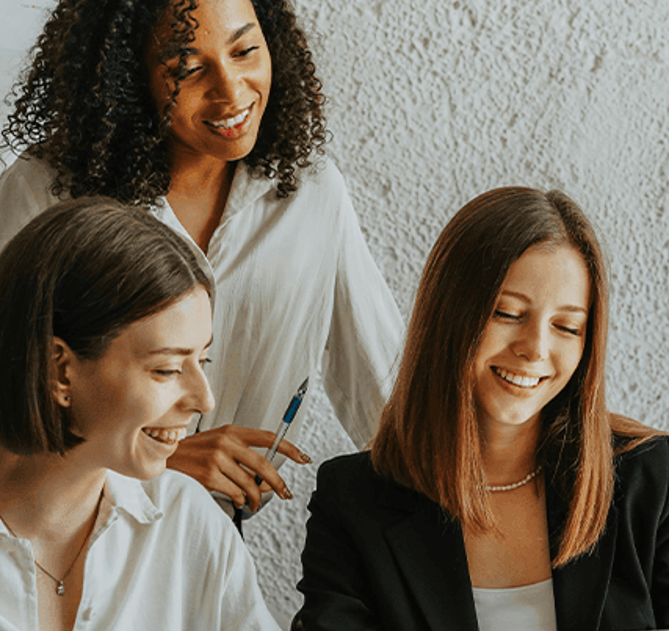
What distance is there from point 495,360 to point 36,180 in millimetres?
672

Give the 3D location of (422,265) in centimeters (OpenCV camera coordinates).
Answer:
(12, -7, 182)

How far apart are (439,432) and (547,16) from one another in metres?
0.59

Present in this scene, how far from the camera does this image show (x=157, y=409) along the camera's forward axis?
177cm

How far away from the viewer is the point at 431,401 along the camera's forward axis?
70.7 inches

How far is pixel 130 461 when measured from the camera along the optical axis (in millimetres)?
1794

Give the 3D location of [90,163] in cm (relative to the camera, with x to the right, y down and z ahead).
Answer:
(-33, -21, 179)

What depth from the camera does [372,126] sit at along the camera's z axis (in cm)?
183

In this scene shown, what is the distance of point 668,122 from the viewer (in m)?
1.84

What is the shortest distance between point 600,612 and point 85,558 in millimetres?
696

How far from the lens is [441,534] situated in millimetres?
1807

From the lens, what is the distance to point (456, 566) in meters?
1.80

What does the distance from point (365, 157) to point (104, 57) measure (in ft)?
1.25

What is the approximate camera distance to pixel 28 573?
1808 millimetres

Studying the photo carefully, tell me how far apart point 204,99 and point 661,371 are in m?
0.73

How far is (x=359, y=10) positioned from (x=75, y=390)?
2.12 ft

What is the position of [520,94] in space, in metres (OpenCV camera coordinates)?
(0.26, -0.30, 1.83)

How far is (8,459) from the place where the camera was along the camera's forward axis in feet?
5.93
